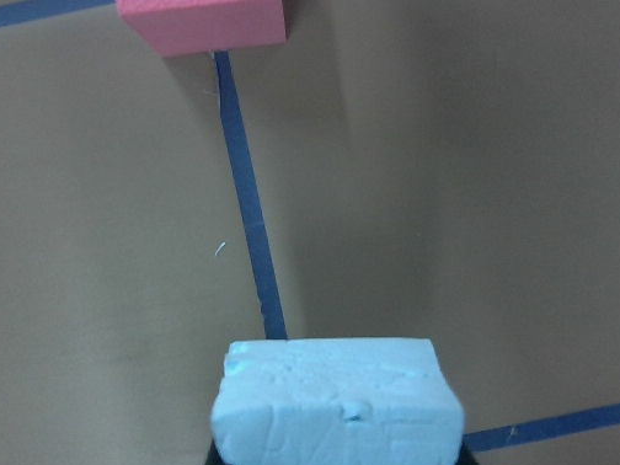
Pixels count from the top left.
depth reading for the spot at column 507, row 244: 10.6 in
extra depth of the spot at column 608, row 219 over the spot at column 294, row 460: 5.5 in
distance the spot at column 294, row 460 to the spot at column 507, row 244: 6.9 in
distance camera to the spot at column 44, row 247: 10.5 in
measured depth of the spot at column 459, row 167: 10.5 in
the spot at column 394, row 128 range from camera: 10.5 in
